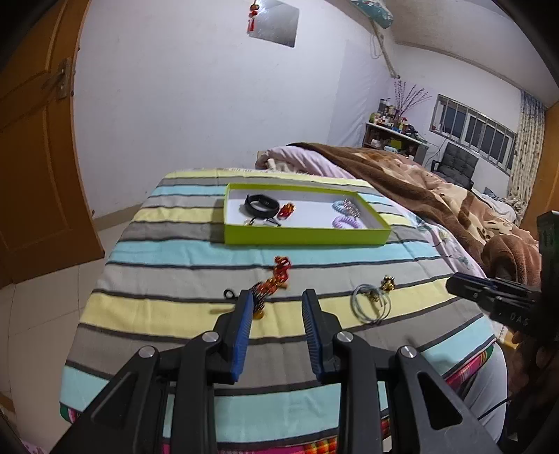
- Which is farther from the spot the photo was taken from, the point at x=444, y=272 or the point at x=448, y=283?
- the point at x=444, y=272
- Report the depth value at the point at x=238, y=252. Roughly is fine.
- ~29 centimeters
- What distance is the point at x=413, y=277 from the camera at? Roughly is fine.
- ~29 centimeters
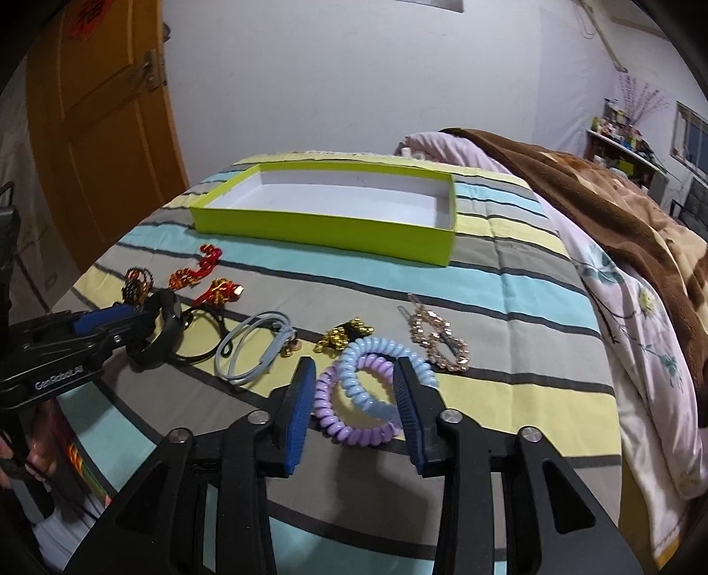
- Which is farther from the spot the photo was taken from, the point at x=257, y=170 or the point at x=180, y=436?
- the point at x=257, y=170
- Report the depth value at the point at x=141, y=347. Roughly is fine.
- ~15 centimeters
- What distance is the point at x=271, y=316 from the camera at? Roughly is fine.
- ~17 centimeters
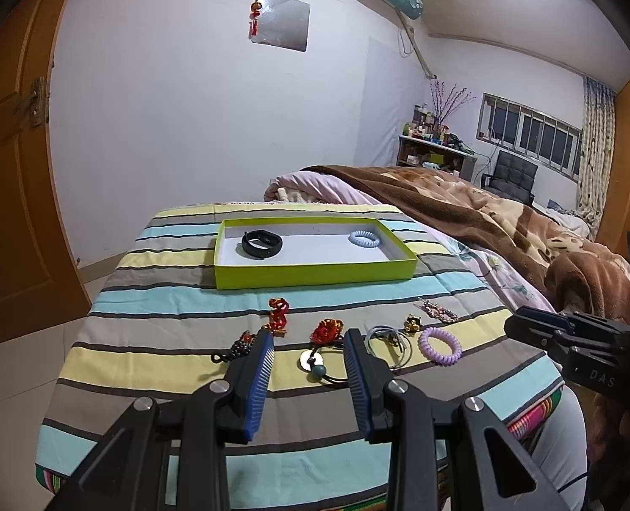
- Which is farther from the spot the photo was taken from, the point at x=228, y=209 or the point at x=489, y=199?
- the point at x=489, y=199
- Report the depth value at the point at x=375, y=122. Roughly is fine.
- ~201 centimeters
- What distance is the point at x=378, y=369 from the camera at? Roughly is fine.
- ~8 centimeters
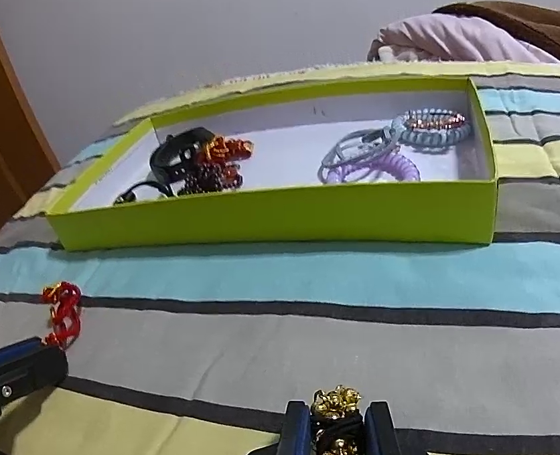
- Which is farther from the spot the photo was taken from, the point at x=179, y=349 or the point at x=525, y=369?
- the point at x=179, y=349
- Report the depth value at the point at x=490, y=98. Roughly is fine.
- ~30 centimeters
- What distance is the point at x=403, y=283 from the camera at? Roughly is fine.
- ~17 centimeters
